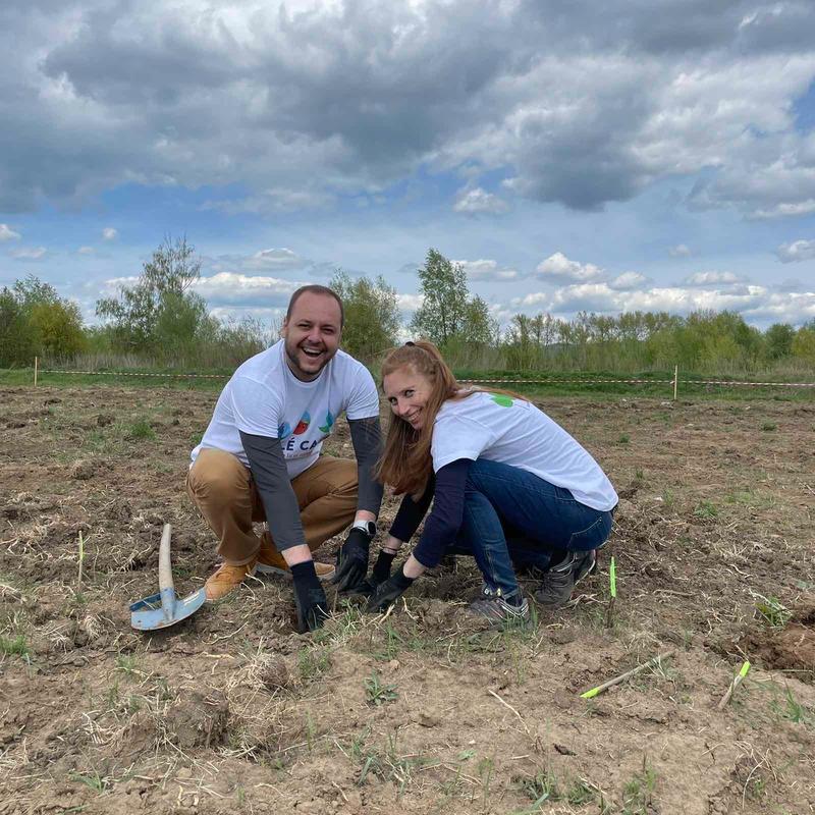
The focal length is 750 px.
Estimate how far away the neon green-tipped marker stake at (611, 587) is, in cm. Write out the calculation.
Edge pixels: (614, 556), (609, 628)
Actual span ≈ 30.0 cm
Apparent span = √((614 − 609)² + (628 − 556)²) = 72 px
Depth = focal length × actual span ÷ apparent span = 750 × 30.0 ÷ 72 = 312.5 cm
